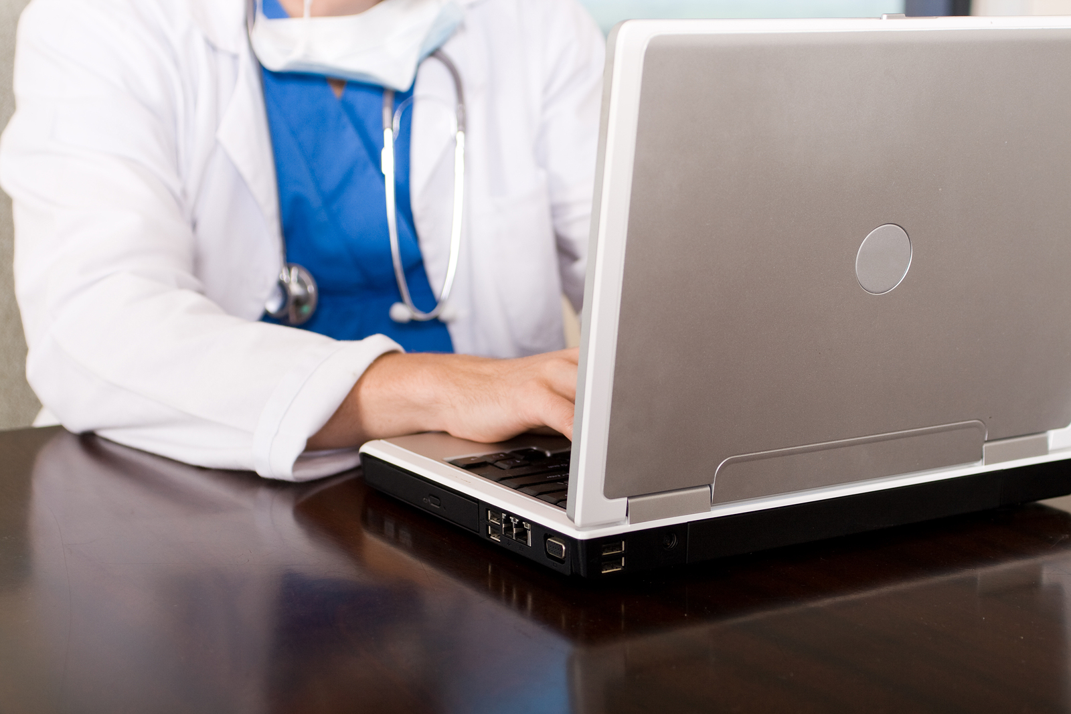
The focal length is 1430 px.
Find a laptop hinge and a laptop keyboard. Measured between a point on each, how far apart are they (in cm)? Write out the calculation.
Laptop hinge: pixel (669, 504), depth ≈ 71.4 cm
Laptop keyboard: pixel (524, 472), depth ≈ 79.7 cm
Gap across the image ≈ 7.4 cm
Depth gap = 79.7 - 71.4 = 8.3 cm
Straight-line distance = √(gap across the image² + depth gap²) = √(7.4² + 8.3²) = 11.1 cm
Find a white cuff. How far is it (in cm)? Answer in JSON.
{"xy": [312, 409], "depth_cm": 89.7}
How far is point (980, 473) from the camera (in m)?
0.80
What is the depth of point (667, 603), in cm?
70.4
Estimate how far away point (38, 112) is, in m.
1.13
